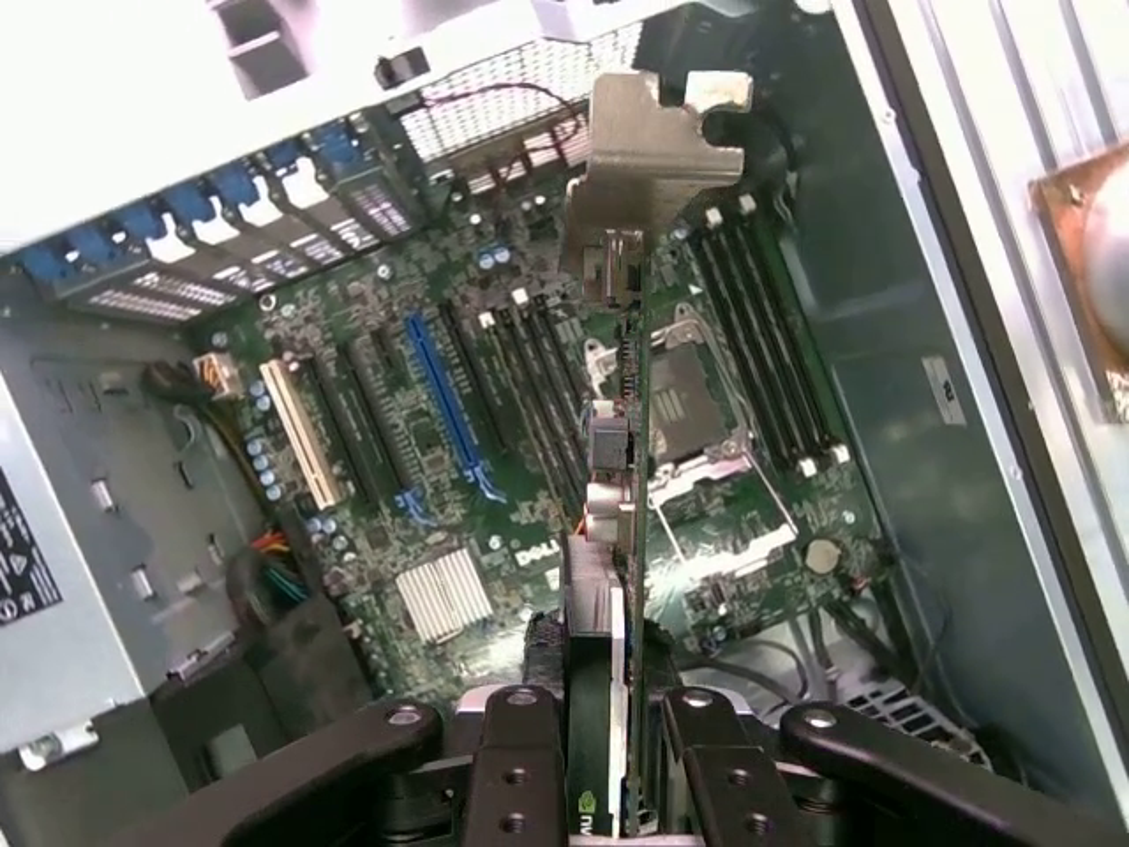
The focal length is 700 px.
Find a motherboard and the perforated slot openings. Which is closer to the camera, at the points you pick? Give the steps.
Motherboard: pixel (408, 528), depth ≈ 39.6 cm
Perforated slot openings: pixel (477, 126), depth ≈ 32.8 cm
Comparison: 32.8 < 39.6
Answer: perforated slot openings
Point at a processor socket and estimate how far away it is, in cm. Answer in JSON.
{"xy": [687, 397], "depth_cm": 39.5}
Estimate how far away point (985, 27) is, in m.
0.412
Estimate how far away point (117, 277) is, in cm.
28.3
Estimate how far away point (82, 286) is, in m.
0.280
